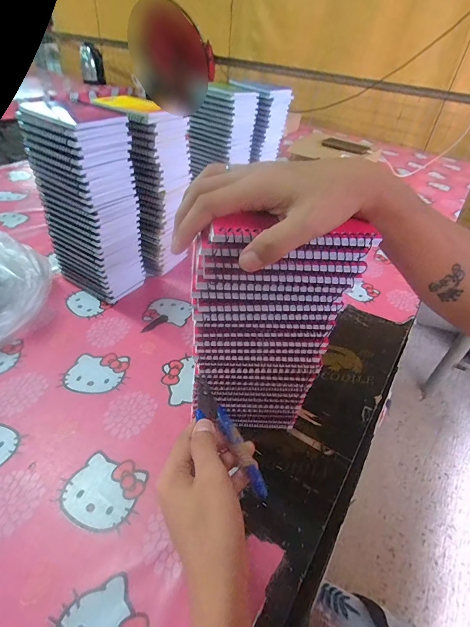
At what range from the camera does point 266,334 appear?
318 millimetres

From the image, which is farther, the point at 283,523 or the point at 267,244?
the point at 283,523

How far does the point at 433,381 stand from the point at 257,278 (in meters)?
1.83

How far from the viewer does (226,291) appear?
279 mm

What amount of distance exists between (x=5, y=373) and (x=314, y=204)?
1.591 feet

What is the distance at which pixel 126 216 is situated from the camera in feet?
1.81

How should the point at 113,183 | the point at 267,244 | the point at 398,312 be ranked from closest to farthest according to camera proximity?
the point at 267,244 → the point at 113,183 → the point at 398,312

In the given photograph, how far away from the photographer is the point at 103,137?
17.76 inches

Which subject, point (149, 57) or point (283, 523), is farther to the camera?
point (149, 57)

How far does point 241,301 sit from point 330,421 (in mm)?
268

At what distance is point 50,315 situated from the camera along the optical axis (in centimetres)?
57.6

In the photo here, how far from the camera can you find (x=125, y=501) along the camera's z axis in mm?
363

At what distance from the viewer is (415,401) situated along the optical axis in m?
1.67

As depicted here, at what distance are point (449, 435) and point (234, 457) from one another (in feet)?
5.35

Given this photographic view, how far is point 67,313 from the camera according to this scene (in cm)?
58.1

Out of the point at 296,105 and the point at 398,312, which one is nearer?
the point at 398,312

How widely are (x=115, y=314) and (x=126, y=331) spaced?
0.05 m

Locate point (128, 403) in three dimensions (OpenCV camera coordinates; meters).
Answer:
(-0.145, 0.122, 0.455)

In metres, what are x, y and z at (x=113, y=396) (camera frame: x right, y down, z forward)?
(-0.167, 0.115, 0.462)

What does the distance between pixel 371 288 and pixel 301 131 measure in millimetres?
1466

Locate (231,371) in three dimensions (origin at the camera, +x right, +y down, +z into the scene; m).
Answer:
(-0.003, 0.062, 0.356)

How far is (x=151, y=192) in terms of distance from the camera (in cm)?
58.4

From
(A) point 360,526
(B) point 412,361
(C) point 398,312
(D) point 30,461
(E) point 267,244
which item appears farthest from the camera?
(B) point 412,361
